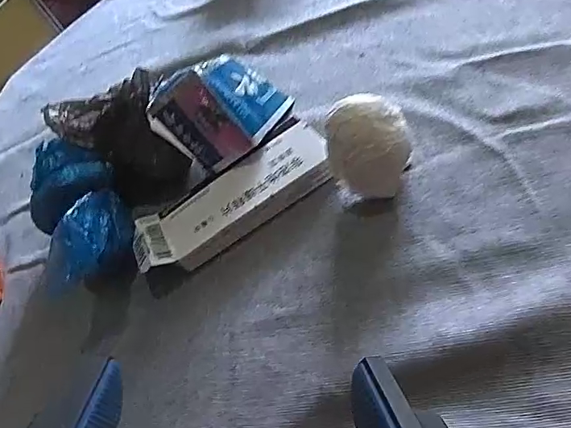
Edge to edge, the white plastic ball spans 3.9 centimetres.
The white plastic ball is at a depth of 21.8 centimetres.
